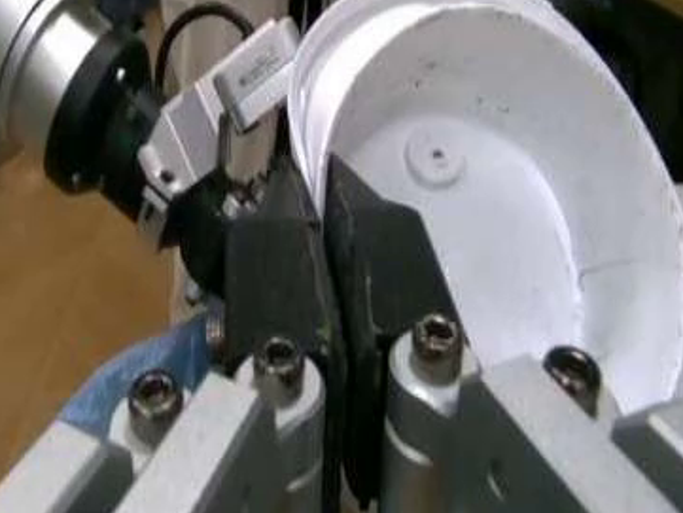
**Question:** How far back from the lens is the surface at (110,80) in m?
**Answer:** ~0.255 m

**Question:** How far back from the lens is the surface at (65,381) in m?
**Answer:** ~1.510 m

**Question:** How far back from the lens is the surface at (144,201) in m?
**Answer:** ~0.263 m

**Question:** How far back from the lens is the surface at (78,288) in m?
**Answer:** ~1.800 m

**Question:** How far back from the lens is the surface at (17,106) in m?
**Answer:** ~0.255 m

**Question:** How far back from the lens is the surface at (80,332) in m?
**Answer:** ~1.659 m

